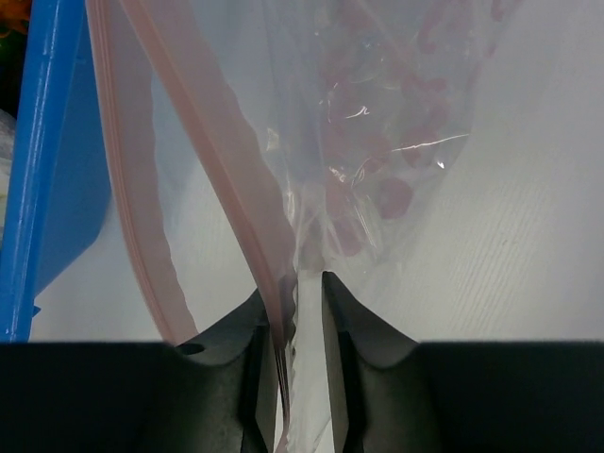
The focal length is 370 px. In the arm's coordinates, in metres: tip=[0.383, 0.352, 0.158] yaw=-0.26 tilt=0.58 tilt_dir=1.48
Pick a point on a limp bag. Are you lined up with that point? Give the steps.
Limp bag: pixel (322, 112)
Going straight down, the gripper lands at: (323, 201)
Offset right in the picture ~ -0.002 m
Offset up in the picture ~ 0.065 m
Picture right, in the arm's axes = (cos(yaw), sin(yaw)) = (cos(-0.26), sin(-0.26)) = (0.966, -0.257)
Picture up, in the arm's axes = (-sin(yaw), cos(yaw)) = (0.257, 0.966)
Move = offset right * picture right + offset up * picture up = -0.002 * (0.966, -0.257) + 0.065 * (0.257, 0.966) = (0.015, 0.063) m
Target = tip + move = (0.383, 0.352) + (0.015, 0.063) = (0.398, 0.415) m
Length of the move = sqrt(0.015**2 + 0.063**2) = 0.065 m
Lined up (within 0.02 m)? 0.065 >= 0.02, so no
